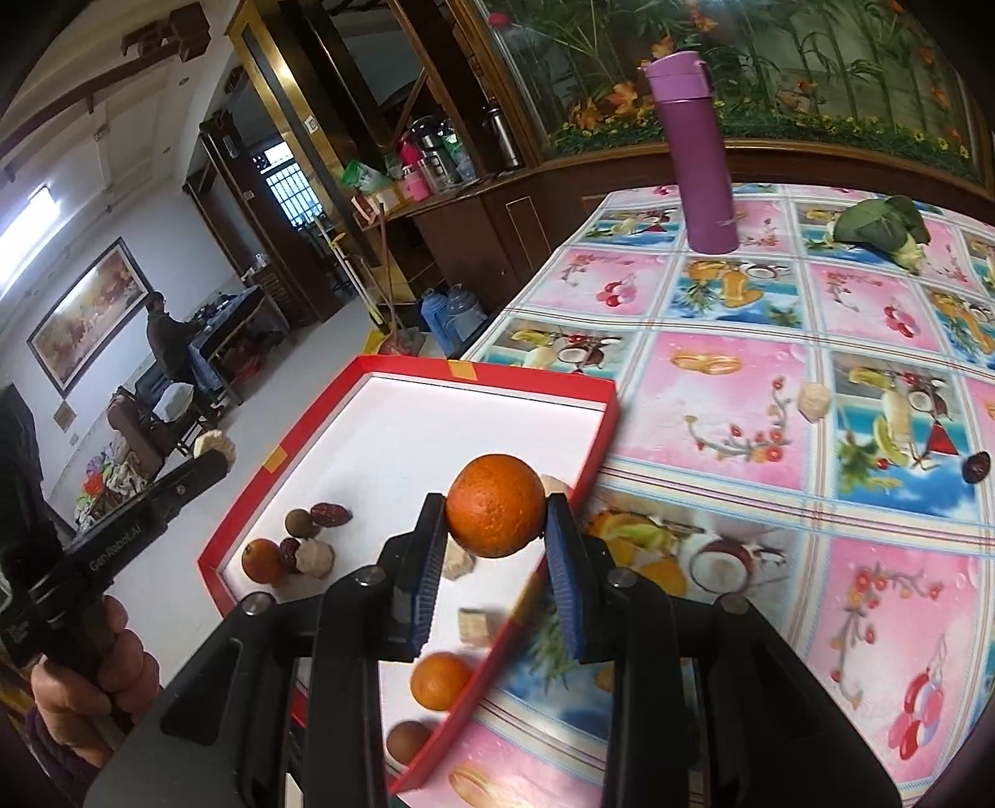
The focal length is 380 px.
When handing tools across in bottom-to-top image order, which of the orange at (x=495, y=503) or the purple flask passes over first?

the orange

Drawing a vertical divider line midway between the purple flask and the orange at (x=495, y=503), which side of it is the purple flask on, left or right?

right

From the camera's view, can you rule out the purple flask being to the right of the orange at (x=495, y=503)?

no

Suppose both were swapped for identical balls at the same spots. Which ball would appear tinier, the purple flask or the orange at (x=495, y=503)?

the purple flask

